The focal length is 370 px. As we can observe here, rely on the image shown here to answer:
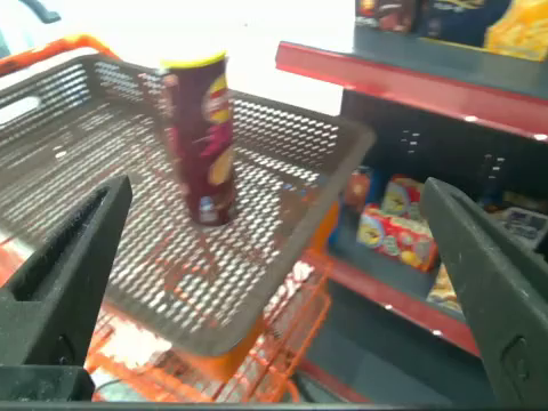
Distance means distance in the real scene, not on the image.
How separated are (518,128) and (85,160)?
586 millimetres

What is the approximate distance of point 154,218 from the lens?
1.539 ft

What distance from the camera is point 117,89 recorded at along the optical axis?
2.090ft

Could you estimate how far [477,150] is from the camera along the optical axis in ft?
2.349

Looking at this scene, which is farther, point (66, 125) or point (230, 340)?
point (66, 125)

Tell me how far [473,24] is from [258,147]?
33.6 cm

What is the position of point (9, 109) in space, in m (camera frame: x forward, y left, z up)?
(0.546, 0.406, 0.149)

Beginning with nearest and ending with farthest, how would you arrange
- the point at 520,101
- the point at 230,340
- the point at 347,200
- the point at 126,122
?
the point at 230,340, the point at 520,101, the point at 126,122, the point at 347,200

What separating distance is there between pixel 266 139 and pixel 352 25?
10.07 inches

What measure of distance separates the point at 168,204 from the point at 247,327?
0.744ft

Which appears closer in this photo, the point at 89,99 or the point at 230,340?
the point at 230,340

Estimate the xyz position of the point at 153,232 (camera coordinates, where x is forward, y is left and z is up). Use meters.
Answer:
(0.452, 0.148, -0.033)

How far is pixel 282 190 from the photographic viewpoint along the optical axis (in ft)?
1.667

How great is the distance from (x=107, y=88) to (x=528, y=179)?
0.759 m

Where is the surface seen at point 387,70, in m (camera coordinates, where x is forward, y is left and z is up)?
(0.520, -0.153, 0.183)

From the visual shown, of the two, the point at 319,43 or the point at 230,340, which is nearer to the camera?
the point at 230,340

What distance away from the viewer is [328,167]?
0.518 meters

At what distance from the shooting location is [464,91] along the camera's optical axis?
0.483 m

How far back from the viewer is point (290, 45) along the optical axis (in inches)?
22.61

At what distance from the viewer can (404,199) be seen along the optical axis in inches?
30.94

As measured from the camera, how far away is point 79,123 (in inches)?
23.80

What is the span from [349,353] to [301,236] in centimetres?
70.0

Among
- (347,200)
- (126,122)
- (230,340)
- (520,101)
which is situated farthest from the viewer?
(347,200)
